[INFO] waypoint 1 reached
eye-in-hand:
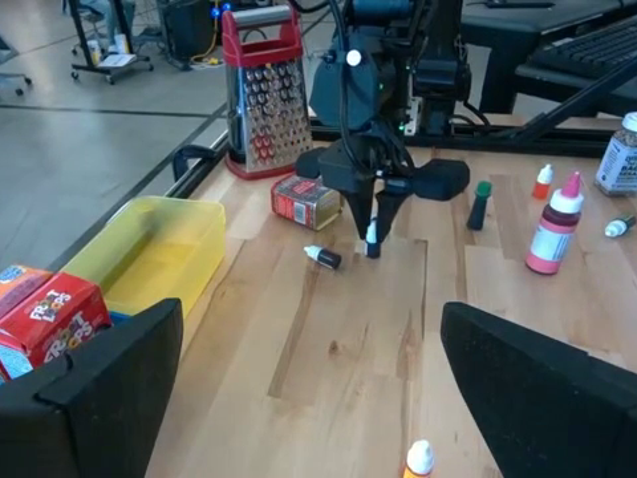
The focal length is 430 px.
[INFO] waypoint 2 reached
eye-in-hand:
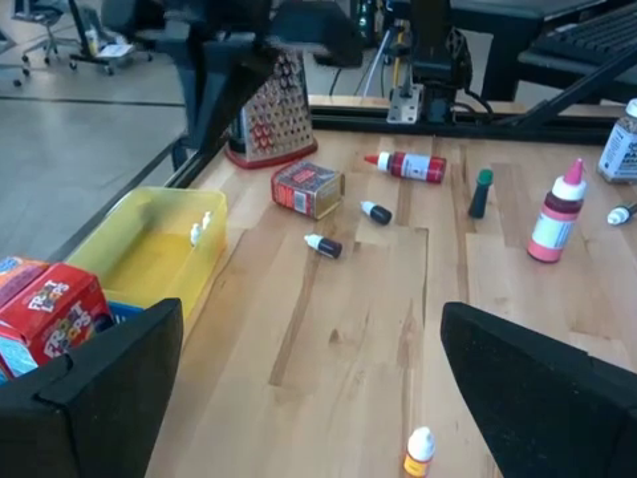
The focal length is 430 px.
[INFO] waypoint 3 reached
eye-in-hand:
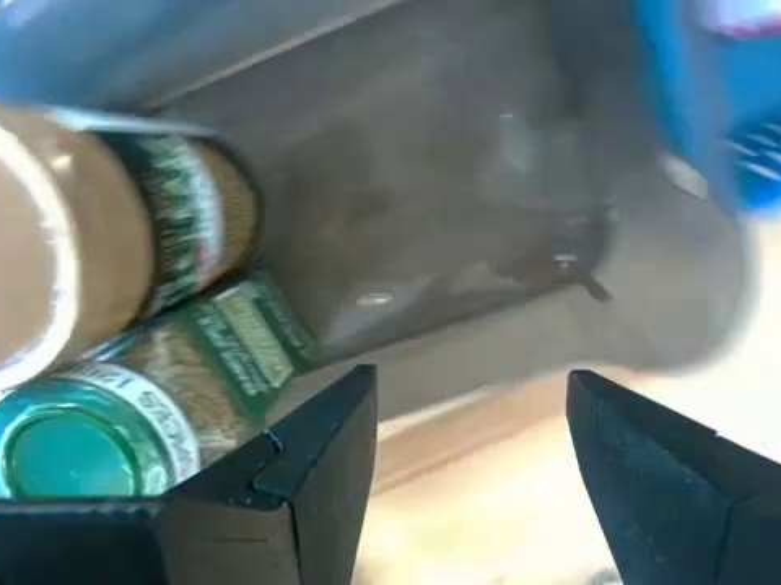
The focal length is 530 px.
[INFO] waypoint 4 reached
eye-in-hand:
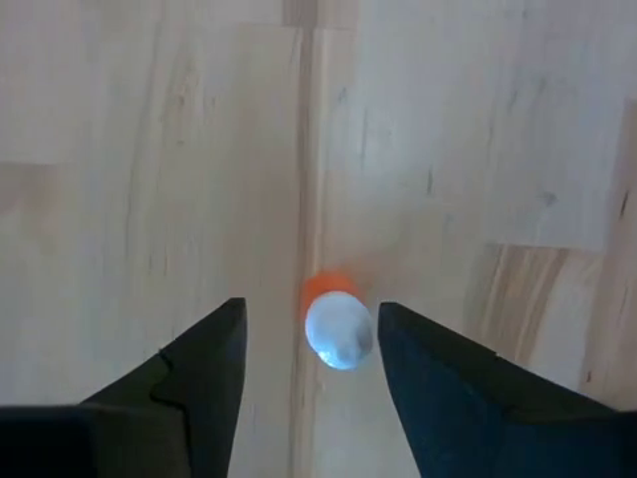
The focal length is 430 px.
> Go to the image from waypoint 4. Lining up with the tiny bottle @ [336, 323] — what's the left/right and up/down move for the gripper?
Right 0.6 cm / down 0.2 cm.
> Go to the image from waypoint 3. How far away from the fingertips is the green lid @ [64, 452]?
9.3 cm.
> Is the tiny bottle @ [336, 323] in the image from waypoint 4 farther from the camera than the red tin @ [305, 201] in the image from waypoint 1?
No.
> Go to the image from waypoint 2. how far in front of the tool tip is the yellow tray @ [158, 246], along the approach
36.2 cm.
